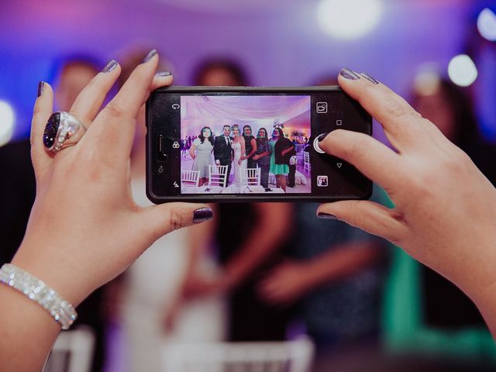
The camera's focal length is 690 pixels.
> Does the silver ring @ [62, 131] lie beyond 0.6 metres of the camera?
no
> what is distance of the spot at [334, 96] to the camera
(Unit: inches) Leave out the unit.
19.2
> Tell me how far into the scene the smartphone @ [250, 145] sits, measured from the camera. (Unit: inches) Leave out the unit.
19.3
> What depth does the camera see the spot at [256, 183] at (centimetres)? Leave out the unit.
48.6
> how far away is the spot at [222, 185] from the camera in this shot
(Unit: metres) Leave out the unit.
0.484
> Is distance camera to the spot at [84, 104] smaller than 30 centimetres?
no
